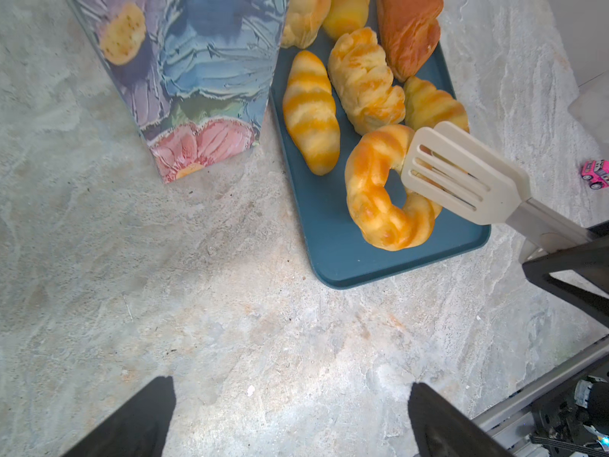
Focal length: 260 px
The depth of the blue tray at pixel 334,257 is 12 inches.
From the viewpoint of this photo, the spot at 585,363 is 15 inches away.
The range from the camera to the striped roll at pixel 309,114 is 11 inches.
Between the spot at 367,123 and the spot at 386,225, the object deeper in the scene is the spot at 367,123.
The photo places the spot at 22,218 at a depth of 8 inches.
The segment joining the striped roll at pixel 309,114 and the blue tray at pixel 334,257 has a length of 6 inches.
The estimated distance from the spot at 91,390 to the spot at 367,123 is 14 inches.
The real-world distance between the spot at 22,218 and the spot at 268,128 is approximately 10 inches.
